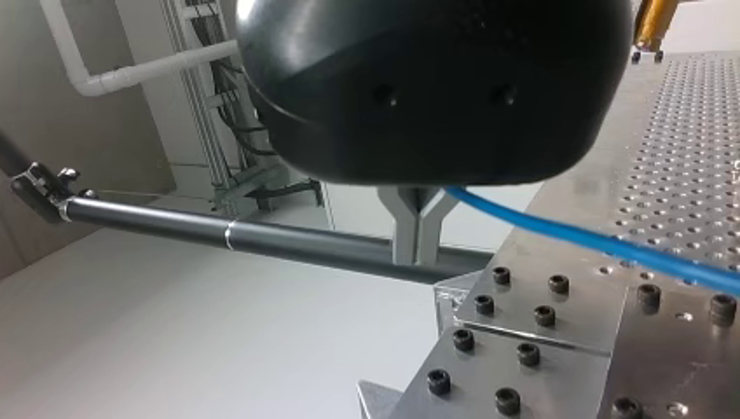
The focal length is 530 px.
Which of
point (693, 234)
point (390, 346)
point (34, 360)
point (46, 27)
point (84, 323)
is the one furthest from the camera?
point (46, 27)

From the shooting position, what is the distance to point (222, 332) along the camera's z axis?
1.49 metres

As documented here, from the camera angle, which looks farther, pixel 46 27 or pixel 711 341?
pixel 46 27

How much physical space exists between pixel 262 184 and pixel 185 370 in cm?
94.9

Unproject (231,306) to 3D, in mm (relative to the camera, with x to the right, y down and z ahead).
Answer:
(-441, 244, 1614)

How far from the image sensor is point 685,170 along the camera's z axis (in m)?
0.40

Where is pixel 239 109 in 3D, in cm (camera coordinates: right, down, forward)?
(-52.3, -45.0, 203.8)

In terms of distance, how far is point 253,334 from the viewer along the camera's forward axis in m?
1.47

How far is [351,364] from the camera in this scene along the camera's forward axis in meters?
1.31

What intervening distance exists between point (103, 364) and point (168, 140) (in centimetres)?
136.2

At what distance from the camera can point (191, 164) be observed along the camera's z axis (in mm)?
2522

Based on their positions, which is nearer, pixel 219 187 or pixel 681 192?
pixel 681 192

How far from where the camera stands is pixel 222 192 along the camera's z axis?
6.470 feet

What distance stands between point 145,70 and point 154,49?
2.637 feet

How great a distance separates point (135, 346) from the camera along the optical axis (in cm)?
149.2

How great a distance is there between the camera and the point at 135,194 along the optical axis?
2416 mm

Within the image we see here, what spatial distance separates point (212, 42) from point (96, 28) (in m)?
0.63

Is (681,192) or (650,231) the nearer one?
(650,231)

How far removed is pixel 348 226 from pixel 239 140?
570 mm

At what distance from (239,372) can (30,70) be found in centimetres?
148.8

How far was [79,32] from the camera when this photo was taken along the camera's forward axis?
208.1 cm

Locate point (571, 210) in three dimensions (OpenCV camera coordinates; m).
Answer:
(0.133, -0.011, 0.361)

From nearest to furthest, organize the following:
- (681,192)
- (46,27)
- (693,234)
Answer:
(693,234) → (681,192) → (46,27)
